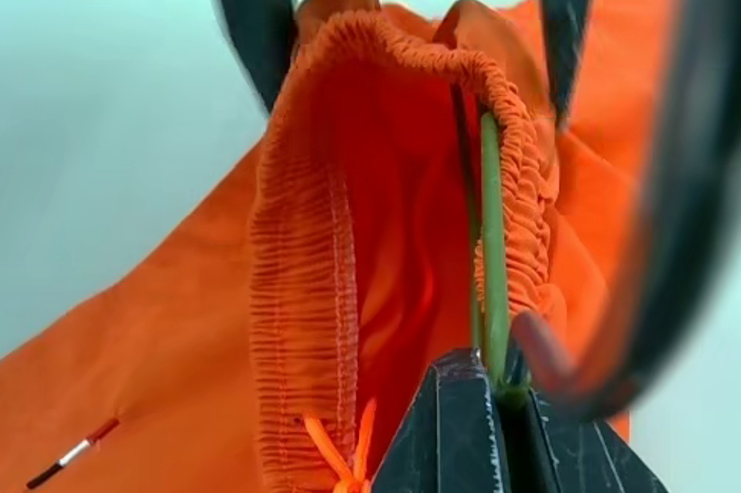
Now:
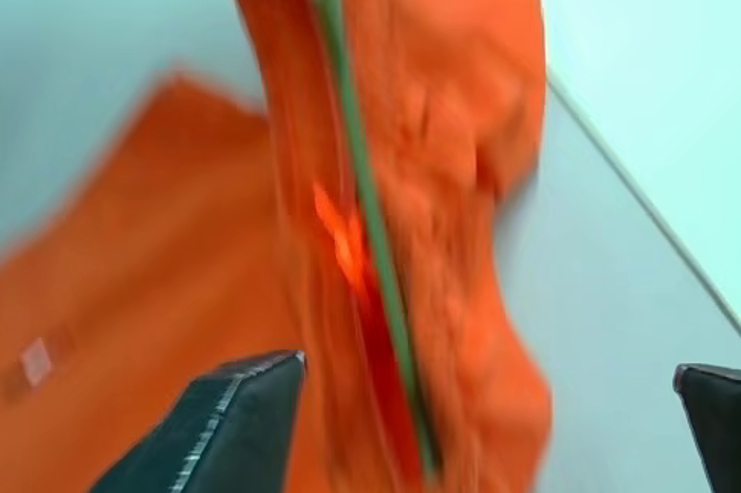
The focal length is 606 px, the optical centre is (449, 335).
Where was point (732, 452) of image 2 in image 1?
on the gripper
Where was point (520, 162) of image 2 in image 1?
hidden
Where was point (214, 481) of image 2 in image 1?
on the gripper
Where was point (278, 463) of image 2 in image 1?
on the gripper
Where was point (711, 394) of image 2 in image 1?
on the gripper
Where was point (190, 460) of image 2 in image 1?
on the gripper
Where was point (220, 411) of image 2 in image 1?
on the gripper
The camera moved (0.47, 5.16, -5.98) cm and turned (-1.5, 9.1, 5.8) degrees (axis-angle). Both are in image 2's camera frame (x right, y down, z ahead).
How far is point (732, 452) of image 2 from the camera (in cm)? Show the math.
Match in image 1: it moves with the camera, so can't triangulate
Estimated depth ≈ 8.6 cm
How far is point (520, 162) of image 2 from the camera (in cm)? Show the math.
Match in image 1: hidden, so can't triangulate
Estimated depth ≈ 26.5 cm
